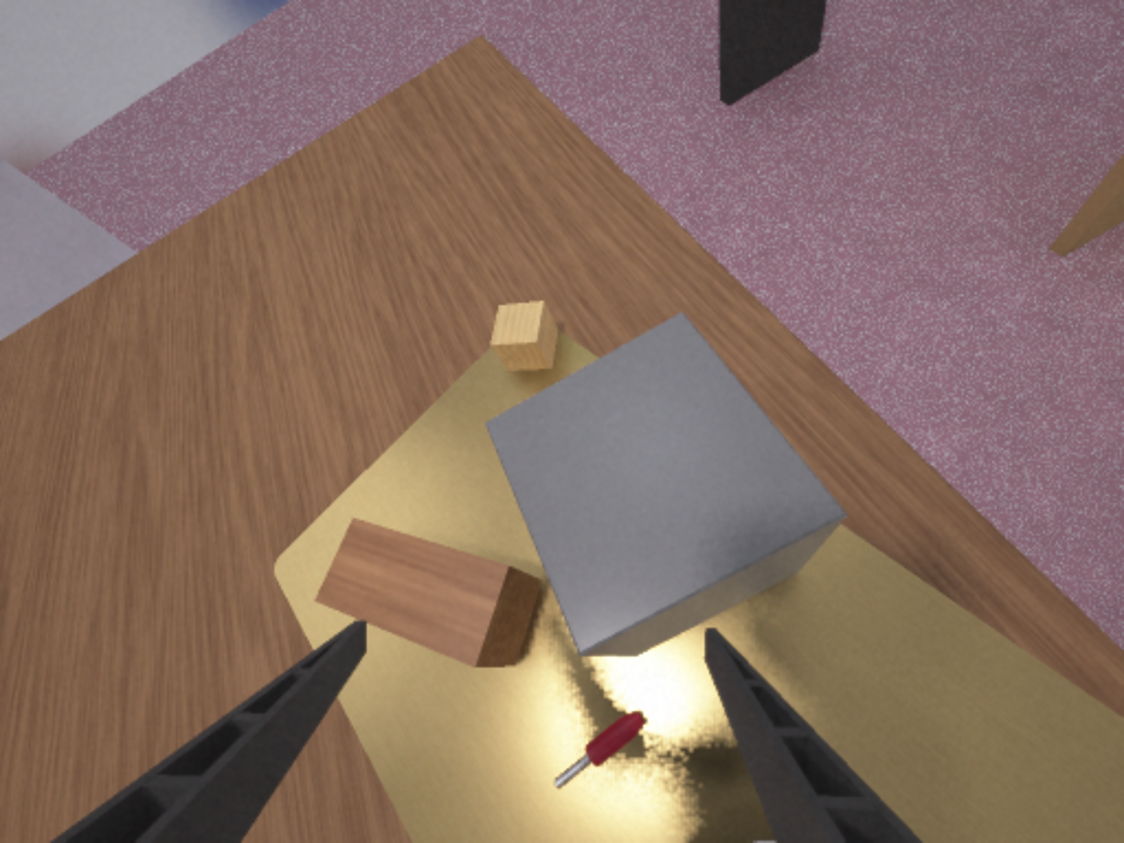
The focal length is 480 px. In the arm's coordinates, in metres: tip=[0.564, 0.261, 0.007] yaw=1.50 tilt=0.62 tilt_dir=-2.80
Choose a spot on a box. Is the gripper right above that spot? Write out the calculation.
Box: pixel (657, 492)
Where the gripper would land, going straight down: (609, 647)
Gap right in the image ~ 0.034 m
Gap up in the image ~ 0.039 m
Image right, in the arm's axes = (cos(yaw), sin(yaw)) = (cos(1.50), sin(1.50)) = (0.071, 0.997)
Image up, in the arm's axes = (-sin(yaw), cos(yaw)) = (-0.997, 0.071)
Move = gap right * image right + gap up * image up = 0.034 * (0.071, 0.997) + 0.039 * (-0.997, 0.071) = (-0.036, 0.037) m
Goal = tip + move = (0.564, 0.261) + (-0.036, 0.037) = (0.528, 0.298) m
Length of the move = sqrt((-0.036)**2 + 0.037**2) = 0.052 m
Lined up (within 0.02 m)? 0.052 >= 0.02, so no
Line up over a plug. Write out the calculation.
Plug: pixel (604, 745)
Where the gripper would land, going straight down: (609, 647)
Gap right in the image ~ -0.002 m
Gap up in the image ~ -0.035 m
Image right, in the arm's axes = (cos(yaw), sin(yaw)) = (cos(1.50), sin(1.50)) = (0.071, 0.997)
Image up, in the arm's axes = (-sin(yaw), cos(yaw)) = (-0.997, 0.071)
Move = gap right * image right + gap up * image up = -0.002 * (0.071, 0.997) + (-0.035) * (-0.997, 0.071) = (0.035, -0.004) m
Goal = tip + move = (0.564, 0.261) + (0.035, -0.004) = (0.599, 0.257) m
Length of the move = sqrt(0.035**2 + (-0.004)**2) = 0.035 m
Lined up already (within 0.02 m)? 0.035 >= 0.02, so no
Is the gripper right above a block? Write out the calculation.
Block: pixel (431, 593)
Where the gripper would land, going straight down: (609, 647)
Gap right in the image ~ -0.067 m
Gap up in the image ~ 0.018 m
Image right, in the arm's axes = (cos(yaw), sin(yaw)) = (cos(1.50), sin(1.50)) = (0.071, 0.997)
Image up, in the arm's axes = (-sin(yaw), cos(yaw)) = (-0.997, 0.071)
Move = gap right * image right + gap up * image up = -0.067 * (0.071, 0.997) + 0.018 * (-0.997, 0.071) = (-0.023, -0.066) m
Goal = tip + move = (0.564, 0.261) + (-0.023, -0.066) = (0.541, 0.195) m
Length of the move = sqrt((-0.023)**2 + (-0.066)**2) = 0.070 m
Lined up (within 0.02 m)? 0.070 >= 0.02, so no
